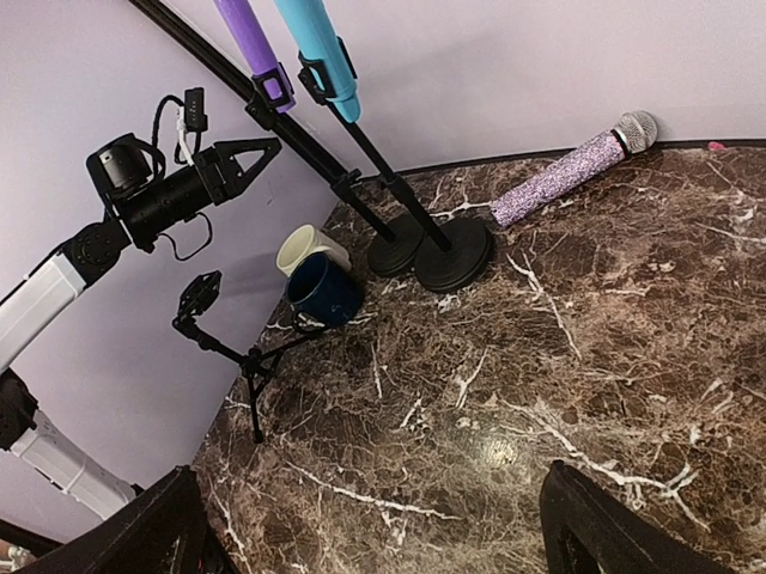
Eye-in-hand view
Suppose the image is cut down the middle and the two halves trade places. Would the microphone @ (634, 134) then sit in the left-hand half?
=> yes
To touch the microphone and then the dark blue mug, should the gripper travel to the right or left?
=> left
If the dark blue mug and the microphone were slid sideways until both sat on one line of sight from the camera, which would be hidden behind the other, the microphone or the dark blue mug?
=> the dark blue mug
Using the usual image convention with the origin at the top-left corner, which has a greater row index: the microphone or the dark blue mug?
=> the dark blue mug
